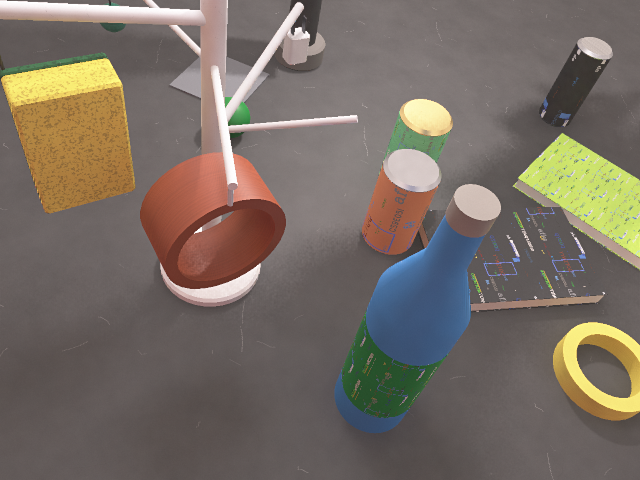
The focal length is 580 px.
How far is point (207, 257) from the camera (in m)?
0.45
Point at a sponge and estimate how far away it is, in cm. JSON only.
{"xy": [72, 129], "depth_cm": 38.9}
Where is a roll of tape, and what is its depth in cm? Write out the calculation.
Pixel: (202, 202)
Edge pixels: (153, 248), (269, 190)
Span in the image = sqrt((269 - 153)^2 + (248 - 190)^2) = 130 px
Real span ≈ 8.9 cm
Depth = focal length * real span / span in the image = 580 * 8.9 / 130 = 39.7 cm
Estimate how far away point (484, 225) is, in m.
0.35
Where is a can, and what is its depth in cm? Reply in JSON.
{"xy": [400, 200], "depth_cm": 63.2}
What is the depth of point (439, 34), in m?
1.04
